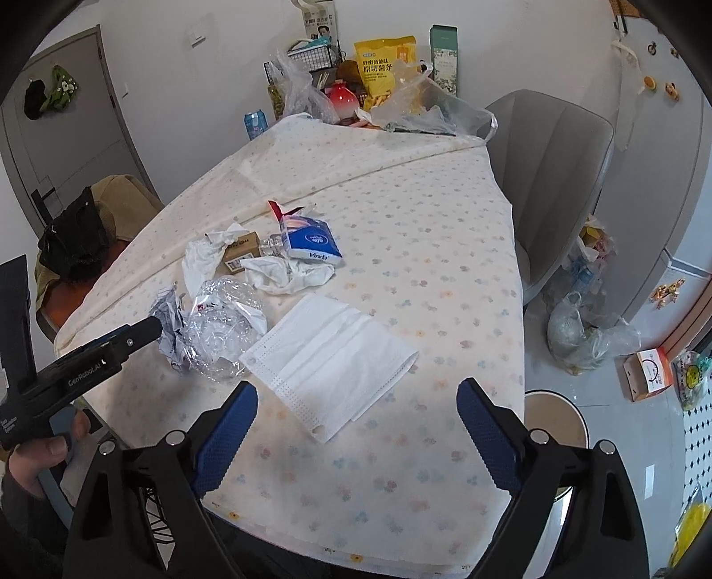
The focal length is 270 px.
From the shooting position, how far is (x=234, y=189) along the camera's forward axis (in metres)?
0.474

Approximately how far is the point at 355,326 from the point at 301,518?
0.149 metres

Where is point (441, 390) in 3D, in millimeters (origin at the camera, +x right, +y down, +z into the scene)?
(62, 61, 184)

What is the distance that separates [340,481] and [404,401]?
0.072 metres

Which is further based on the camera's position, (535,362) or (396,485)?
(535,362)

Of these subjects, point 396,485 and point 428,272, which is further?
point 428,272

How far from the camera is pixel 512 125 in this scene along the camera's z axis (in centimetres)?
57.6

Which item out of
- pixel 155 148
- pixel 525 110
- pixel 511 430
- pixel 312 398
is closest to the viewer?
pixel 511 430

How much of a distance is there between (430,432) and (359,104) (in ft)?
2.982

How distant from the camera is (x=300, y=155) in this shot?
53.0 centimetres

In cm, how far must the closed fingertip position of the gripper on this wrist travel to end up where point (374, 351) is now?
7.1

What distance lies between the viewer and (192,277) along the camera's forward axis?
263mm

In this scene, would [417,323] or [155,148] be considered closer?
[417,323]

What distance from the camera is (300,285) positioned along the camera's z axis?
0.257 m

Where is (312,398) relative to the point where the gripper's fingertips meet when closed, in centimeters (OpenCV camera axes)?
(-3.2, 3.0, 5.7)

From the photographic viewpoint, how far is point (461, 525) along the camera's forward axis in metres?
0.120

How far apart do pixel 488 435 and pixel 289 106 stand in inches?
33.67

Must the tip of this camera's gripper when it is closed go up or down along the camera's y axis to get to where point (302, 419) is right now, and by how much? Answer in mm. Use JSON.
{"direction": "down", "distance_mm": 44}

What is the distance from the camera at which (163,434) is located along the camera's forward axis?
0.586 ft

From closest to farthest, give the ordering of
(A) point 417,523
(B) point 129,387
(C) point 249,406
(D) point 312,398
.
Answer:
(C) point 249,406, (A) point 417,523, (D) point 312,398, (B) point 129,387

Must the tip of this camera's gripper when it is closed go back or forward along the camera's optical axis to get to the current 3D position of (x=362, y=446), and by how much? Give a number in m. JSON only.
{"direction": "forward", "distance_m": 0.037}

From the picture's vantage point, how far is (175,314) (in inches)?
8.05

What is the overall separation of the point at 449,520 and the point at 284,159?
0.652 m

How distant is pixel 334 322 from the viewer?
0.221m

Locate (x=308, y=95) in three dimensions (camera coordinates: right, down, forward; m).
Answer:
(-0.136, -0.603, 0.607)

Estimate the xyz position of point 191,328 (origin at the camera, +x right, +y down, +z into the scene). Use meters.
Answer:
(-0.138, 0.019, 0.199)

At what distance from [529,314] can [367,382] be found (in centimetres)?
113.4
